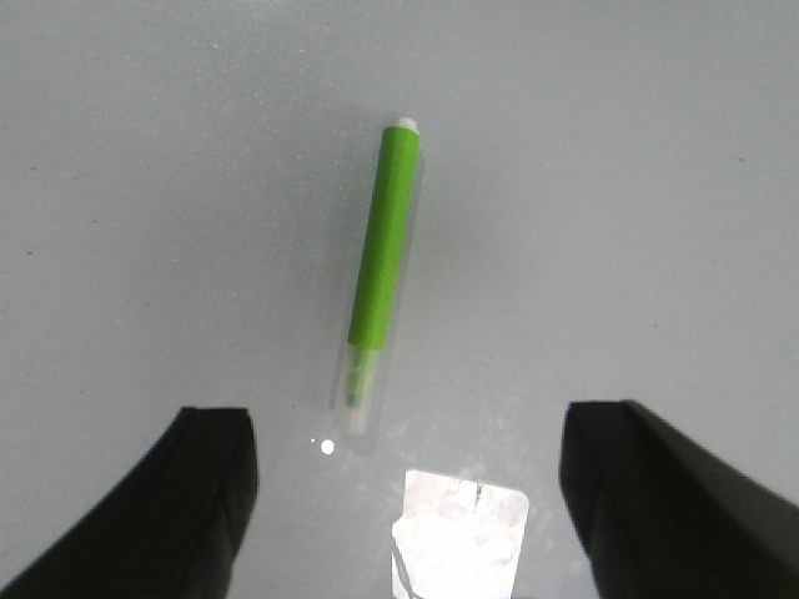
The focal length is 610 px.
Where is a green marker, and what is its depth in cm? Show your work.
Pixel: (381, 258)
Edges: (352, 431), (405, 119)
Span in the image = √((405 - 352)² + (431 - 119)²) = 316 px
True span ≈ 13.6 cm
Depth = focal length × true span / span in the image = 610 × 13.6 / 316 = 26.3 cm
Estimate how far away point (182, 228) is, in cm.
26.1
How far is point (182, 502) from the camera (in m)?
0.08
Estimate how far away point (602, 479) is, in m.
0.09
